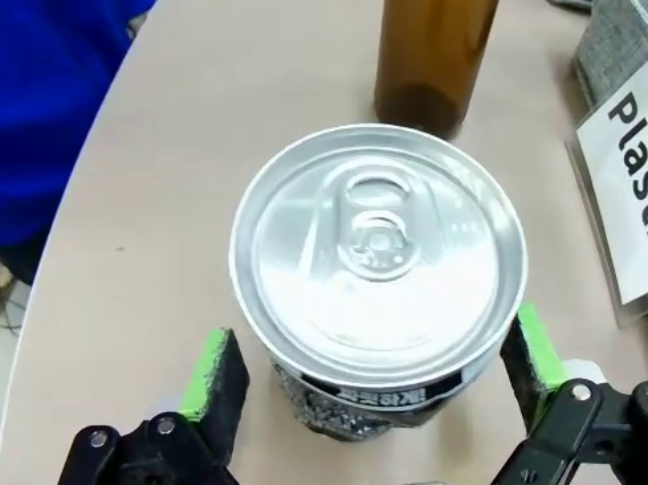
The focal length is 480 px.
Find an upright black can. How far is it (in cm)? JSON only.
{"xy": [379, 259], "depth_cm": 8.4}
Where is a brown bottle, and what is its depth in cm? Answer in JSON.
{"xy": [440, 7], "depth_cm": 19.1}
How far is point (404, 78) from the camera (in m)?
0.231
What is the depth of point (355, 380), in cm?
7.3
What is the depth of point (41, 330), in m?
0.193
